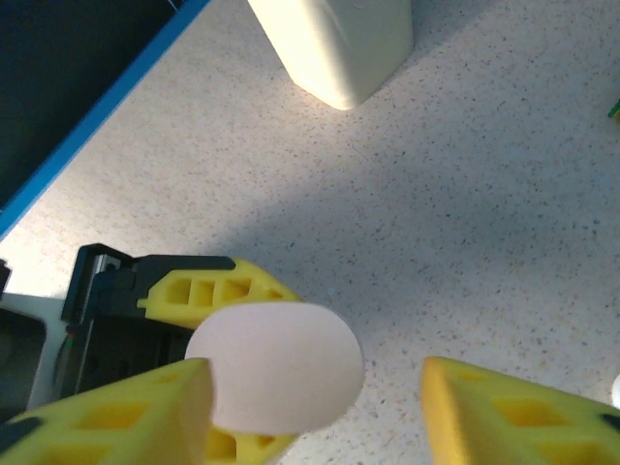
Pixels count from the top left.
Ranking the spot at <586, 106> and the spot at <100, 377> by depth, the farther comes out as the spot at <586, 106>.
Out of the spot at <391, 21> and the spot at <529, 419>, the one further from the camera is the spot at <391, 21>.
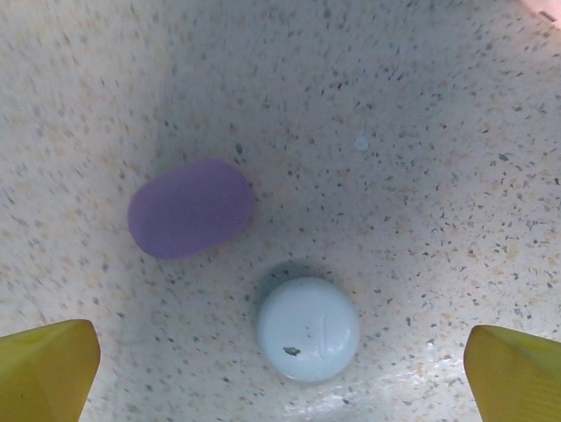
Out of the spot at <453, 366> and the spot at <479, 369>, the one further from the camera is the spot at <453, 366>.
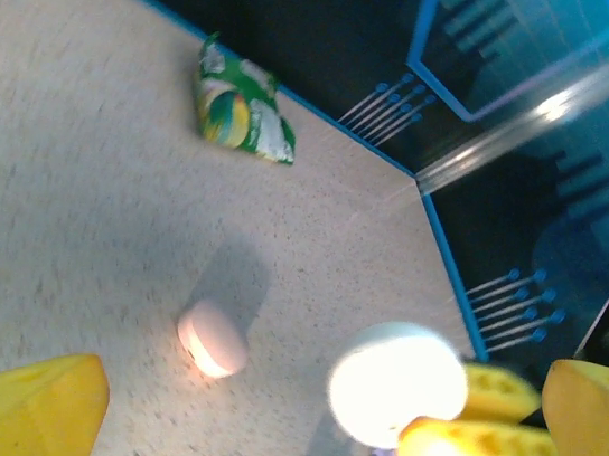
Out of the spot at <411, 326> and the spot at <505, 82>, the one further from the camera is the spot at <505, 82>.
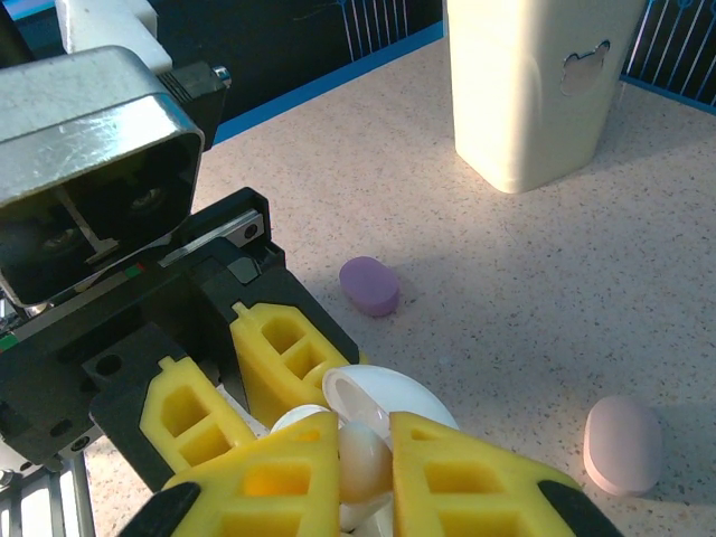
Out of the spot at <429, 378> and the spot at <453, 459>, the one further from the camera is the spot at <429, 378>.
